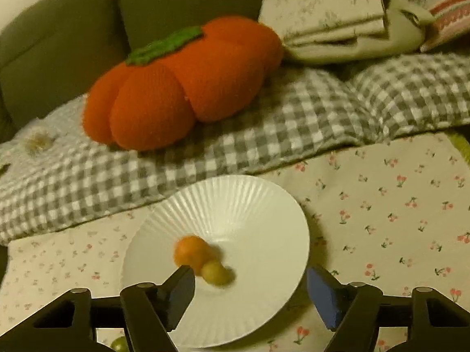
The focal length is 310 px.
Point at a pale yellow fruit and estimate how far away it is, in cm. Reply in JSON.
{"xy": [213, 272], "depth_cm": 31.1}
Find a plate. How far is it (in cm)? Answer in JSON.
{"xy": [247, 217], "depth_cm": 35.7}
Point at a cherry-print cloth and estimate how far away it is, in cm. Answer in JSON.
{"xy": [399, 215], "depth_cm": 31.8}
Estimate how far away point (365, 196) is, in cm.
35.2
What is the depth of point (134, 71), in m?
0.429
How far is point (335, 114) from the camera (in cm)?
41.8
